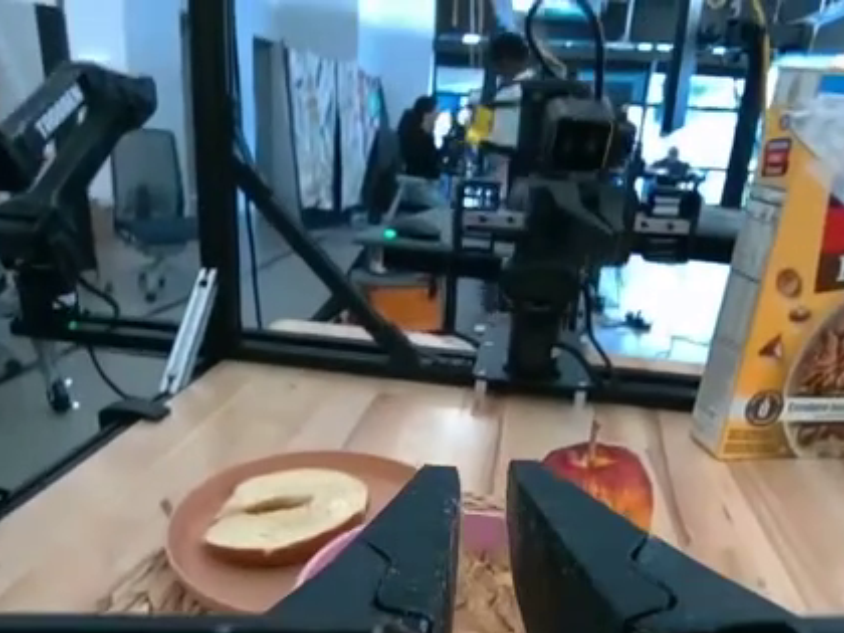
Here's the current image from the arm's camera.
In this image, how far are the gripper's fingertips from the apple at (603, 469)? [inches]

From the fingertips, the distance to the apple at (603, 469) comes to 11in.

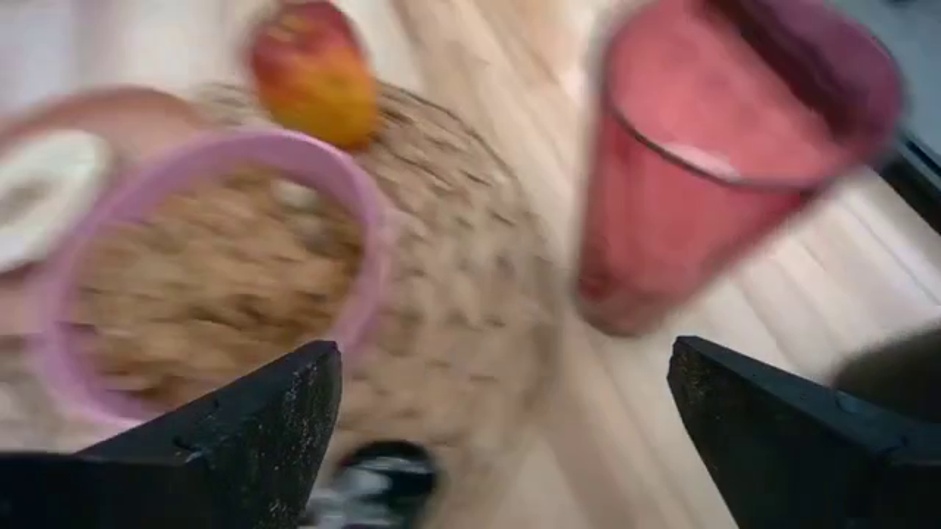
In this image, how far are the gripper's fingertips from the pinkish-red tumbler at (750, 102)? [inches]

From the fingertips, the distance to the pinkish-red tumbler at (750, 102) comes to 6in.

